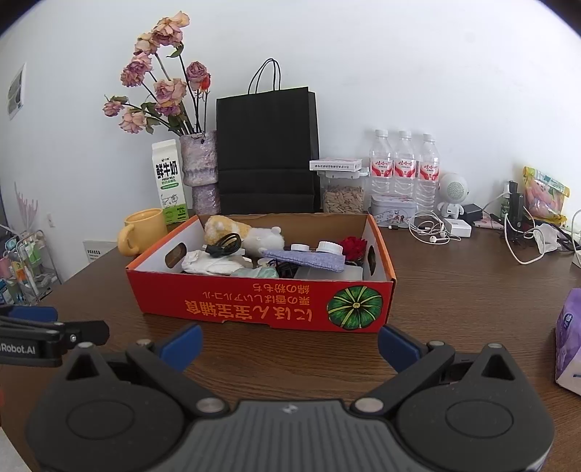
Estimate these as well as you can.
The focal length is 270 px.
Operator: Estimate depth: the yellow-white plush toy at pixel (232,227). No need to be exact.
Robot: Maybe 42 cm.
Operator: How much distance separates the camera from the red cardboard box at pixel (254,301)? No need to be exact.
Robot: Roughly 29 cm.
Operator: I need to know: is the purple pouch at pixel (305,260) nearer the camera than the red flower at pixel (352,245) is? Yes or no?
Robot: Yes.
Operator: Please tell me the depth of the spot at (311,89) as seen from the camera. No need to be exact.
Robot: 61 cm, roughly.
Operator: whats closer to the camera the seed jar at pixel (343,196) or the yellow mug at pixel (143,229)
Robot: The yellow mug is closer to the camera.
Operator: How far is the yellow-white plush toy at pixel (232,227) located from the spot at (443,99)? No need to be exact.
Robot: I'd say 62 cm.
